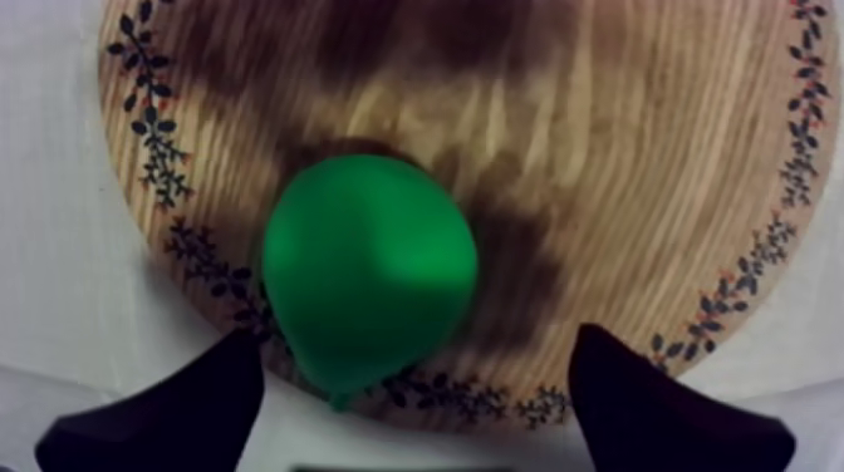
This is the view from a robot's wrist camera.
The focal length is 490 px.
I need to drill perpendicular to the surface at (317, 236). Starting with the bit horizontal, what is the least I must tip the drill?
70 degrees
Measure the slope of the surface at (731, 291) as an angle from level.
7 degrees
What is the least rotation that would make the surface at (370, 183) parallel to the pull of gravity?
42 degrees
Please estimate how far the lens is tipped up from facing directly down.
16 degrees
